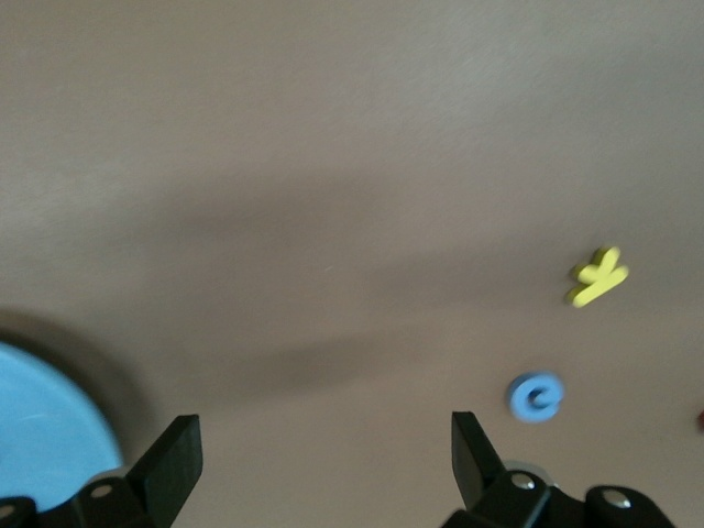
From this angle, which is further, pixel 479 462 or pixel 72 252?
pixel 72 252

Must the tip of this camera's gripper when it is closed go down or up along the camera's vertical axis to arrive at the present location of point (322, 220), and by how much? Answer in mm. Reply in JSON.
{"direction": "up", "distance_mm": 85}

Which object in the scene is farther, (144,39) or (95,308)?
(95,308)

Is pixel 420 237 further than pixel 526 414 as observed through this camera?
No

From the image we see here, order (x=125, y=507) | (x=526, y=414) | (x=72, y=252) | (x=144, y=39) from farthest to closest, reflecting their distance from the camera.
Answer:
1. (x=526, y=414)
2. (x=72, y=252)
3. (x=144, y=39)
4. (x=125, y=507)

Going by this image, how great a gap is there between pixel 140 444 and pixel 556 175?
1.002 ft

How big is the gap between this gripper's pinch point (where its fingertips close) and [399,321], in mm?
105

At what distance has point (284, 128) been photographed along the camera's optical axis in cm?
22.6

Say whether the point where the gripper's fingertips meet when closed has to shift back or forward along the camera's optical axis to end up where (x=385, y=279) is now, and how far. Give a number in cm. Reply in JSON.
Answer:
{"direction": "forward", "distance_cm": 8.6}

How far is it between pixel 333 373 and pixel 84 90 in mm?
208

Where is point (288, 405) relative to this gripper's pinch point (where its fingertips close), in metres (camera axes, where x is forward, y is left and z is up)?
(0.107, 0.031, -0.029)

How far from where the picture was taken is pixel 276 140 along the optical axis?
0.227 metres

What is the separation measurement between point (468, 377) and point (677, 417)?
147mm

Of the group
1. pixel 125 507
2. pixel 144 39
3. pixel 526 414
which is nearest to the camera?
pixel 125 507

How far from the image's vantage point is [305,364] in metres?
0.263

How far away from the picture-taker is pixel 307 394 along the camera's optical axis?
0.269 m

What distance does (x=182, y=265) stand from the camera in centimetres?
24.4

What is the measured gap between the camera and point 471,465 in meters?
0.120

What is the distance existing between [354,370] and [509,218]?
0.130 metres

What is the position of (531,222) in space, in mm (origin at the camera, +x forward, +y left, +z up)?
(243, -102, 25)

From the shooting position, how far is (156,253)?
9.52 inches

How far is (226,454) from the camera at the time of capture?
0.279 metres

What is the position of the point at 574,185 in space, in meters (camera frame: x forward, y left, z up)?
(0.238, -0.124, 0.045)

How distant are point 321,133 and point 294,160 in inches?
0.80

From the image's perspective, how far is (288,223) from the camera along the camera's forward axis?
0.240m

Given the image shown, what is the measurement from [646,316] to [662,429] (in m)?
0.087

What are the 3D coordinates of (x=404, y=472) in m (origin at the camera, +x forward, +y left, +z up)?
(0.288, -0.034, -0.140)
